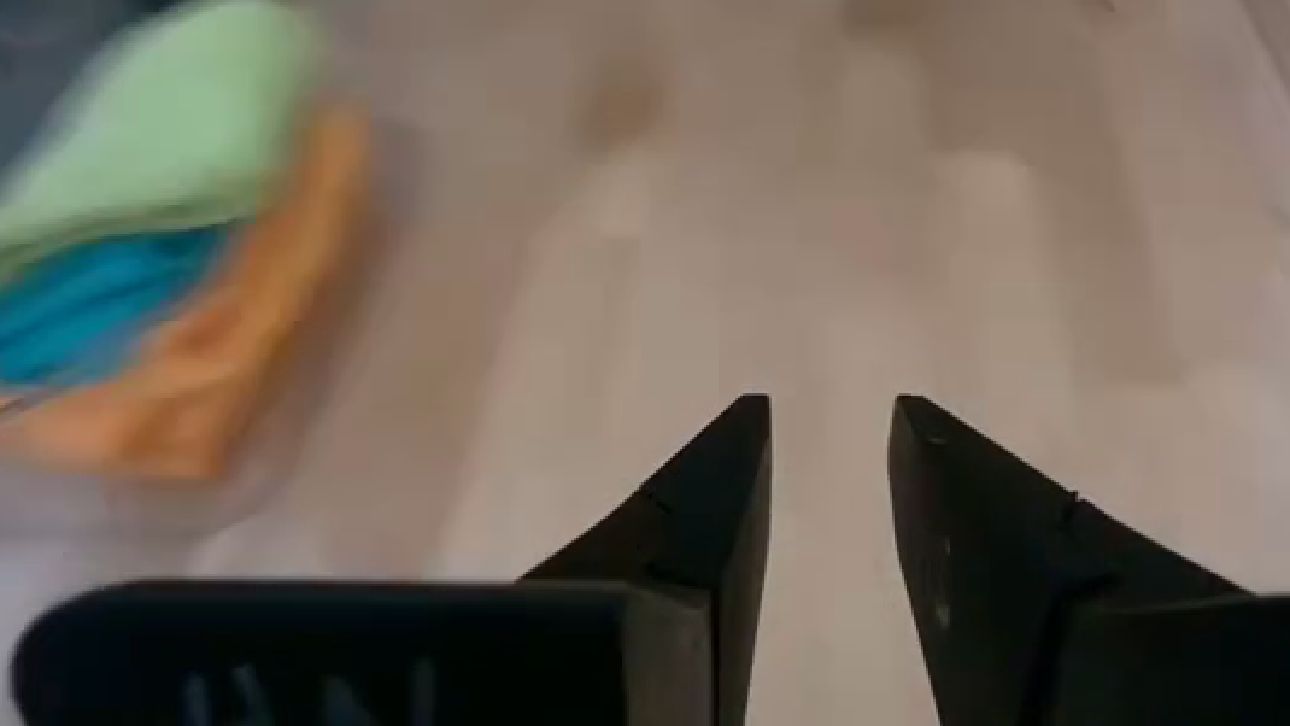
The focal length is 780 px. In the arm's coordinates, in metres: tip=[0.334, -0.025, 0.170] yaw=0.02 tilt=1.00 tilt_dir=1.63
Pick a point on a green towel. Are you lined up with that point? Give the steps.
Green towel: pixel (160, 155)
Where the gripper would land, going straight down: (829, 691)
Offset right in the image ≈ -0.227 m
Offset up in the image ≈ 0.154 m
Image right, in the arm's axes = (cos(yaw), sin(yaw)) = (cos(0.02), sin(0.02)) = (1.000, 0.020)
Image up, in the arm's axes = (-sin(yaw), cos(yaw)) = (-0.020, 1.000)
Move = offset right × image right + offset up × image up = -0.227 × (1.000, 0.020) + 0.154 × (-0.020, 1.000) = (-0.230, 0.149) m
New position = tip + move = (0.334, -0.025) + (-0.230, 0.149) = (0.104, 0.124) m
Length of the move = √((-0.230)² + 0.149²) = 0.274 m
Lined up (within 0.02 m)? 0.274 ≥ 0.02, so no
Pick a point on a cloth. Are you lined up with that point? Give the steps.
Cloth: pixel (155, 423)
Where the gripper would land, going straight down: (829, 691)
Offset right in the image ≈ -0.247 m
Offset up in the image ≈ 0.087 m
Image right, in the arm's axes = (cos(yaw), sin(yaw)) = (cos(0.02), sin(0.02)) = (1.000, 0.020)
Image up, in the arm's axes = (-sin(yaw), cos(yaw)) = (-0.020, 1.000)
Move = offset right × image right + offset up × image up = -0.247 × (1.000, 0.020) + 0.087 × (-0.020, 1.000) = (-0.249, 0.082) m
New position = tip + move = (0.334, -0.025) + (-0.249, 0.082) = (0.085, 0.057) m
Length of the move = √((-0.249)² + 0.082²) = 0.262 m
Lined up (within 0.02 m)? 0.262 ≥ 0.02, so no
